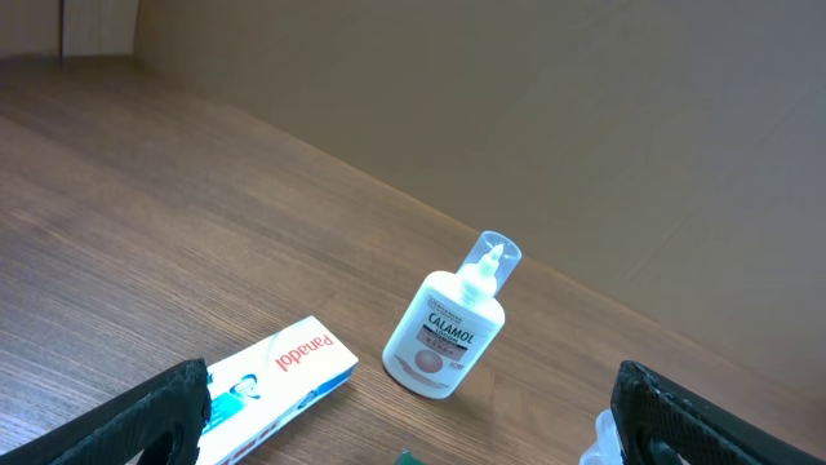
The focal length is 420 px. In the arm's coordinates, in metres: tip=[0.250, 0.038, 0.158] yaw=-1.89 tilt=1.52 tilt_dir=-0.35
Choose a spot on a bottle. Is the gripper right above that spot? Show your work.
Bottle: pixel (452, 322)
Spot straight below the gripper: below the picture
Offset right in the picture ≈ 0.073 m
Offset up in the picture ≈ 0.153 m
Picture right, in the arm's axes = (cos(yaw), sin(yaw)) = (cos(-1.89), sin(-1.89)) = (-0.314, -0.949)
Picture up, in the arm's axes = (-sin(yaw), cos(yaw)) = (0.949, -0.314)
Move = offset right × picture right + offset up × picture up = 0.073 × (-0.314, -0.949) + 0.153 × (0.949, -0.314) = (0.122, -0.117) m
Goal = tip + move = (0.250, 0.038) + (0.122, -0.117) = (0.372, -0.079) m
Distance to move = √(0.122² + (-0.117)²) = 0.169 m
Lined up (within 0.02 m)? 0.169 ≥ 0.02, so no
